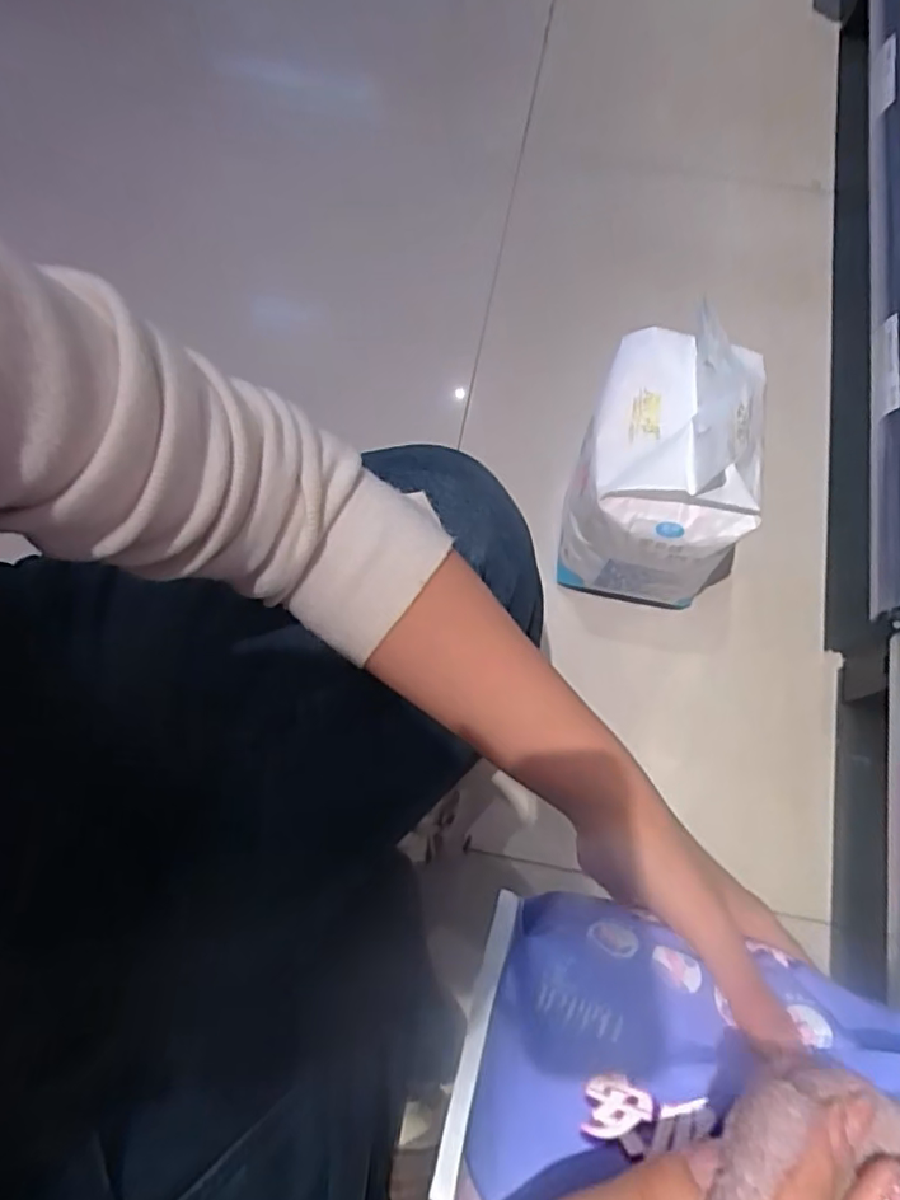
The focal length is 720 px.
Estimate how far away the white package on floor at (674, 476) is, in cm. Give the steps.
Edge pixels: (705, 308), (646, 603)
True size ≈ 24.4 cm
Size in the image = √((705 − 646)² + (603 − 308)²) = 301 px
Depth = focal length × true size ÷ size in the image = 720 × 24.4 ÷ 301 = 58.4 cm
